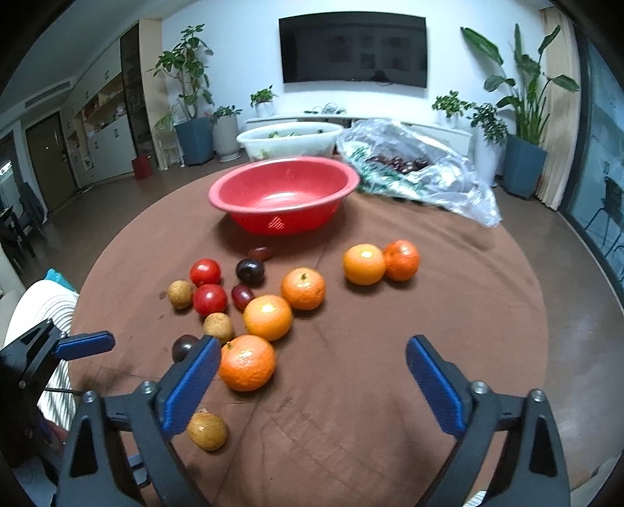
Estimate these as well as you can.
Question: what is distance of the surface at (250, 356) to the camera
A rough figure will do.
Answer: 5in

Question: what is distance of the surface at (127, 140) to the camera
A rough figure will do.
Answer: 88in

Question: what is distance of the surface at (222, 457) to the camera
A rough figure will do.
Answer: 4in

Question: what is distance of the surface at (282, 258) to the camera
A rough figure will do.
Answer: 10in

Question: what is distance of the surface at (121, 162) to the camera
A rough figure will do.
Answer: 99in

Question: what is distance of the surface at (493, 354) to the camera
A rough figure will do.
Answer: 6in

